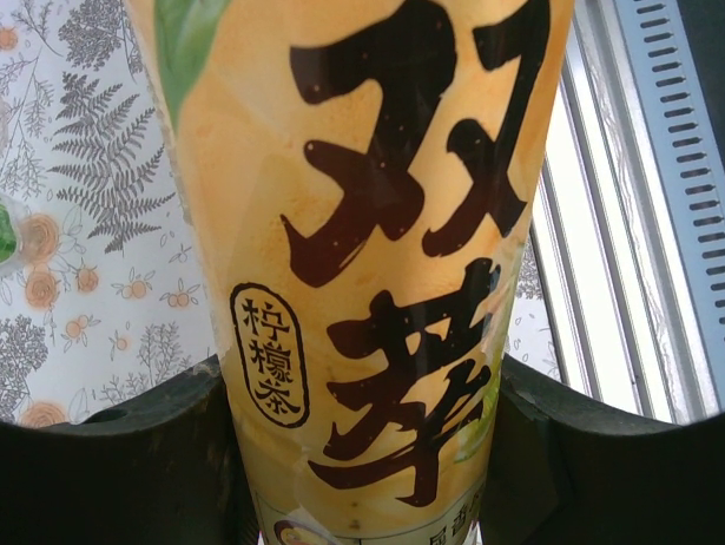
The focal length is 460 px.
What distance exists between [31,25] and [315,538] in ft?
1.560

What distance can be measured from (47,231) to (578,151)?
405 mm

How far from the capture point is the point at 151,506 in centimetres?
6.5

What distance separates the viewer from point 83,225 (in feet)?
1.178

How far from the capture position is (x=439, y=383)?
68 millimetres

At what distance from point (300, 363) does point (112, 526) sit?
0.105 feet

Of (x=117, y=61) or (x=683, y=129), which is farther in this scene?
(x=117, y=61)

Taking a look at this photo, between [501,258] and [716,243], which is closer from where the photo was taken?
[501,258]

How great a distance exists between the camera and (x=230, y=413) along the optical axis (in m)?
0.093

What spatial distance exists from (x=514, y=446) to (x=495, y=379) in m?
0.012

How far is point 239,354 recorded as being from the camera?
0.069 m

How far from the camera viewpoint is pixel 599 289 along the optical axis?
30.9 centimetres

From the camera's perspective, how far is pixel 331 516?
3.13 inches

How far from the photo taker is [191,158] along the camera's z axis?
2.20 inches

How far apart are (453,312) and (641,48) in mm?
357

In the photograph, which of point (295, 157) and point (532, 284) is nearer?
point (295, 157)

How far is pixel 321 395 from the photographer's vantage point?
66 millimetres

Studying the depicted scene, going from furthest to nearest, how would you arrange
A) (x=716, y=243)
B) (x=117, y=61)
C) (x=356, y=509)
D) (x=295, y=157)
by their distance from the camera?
(x=117, y=61)
(x=716, y=243)
(x=356, y=509)
(x=295, y=157)

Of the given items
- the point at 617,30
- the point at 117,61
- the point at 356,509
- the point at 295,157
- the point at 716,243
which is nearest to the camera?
the point at 295,157

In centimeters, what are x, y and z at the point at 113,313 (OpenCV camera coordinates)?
(-18.9, 3.1, 34.9)

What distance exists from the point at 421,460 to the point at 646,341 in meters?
0.290

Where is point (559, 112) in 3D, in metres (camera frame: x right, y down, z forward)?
(0.139, -0.113, 0.324)

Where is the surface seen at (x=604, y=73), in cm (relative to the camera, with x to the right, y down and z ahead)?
(17.1, -14.0, 32.3)
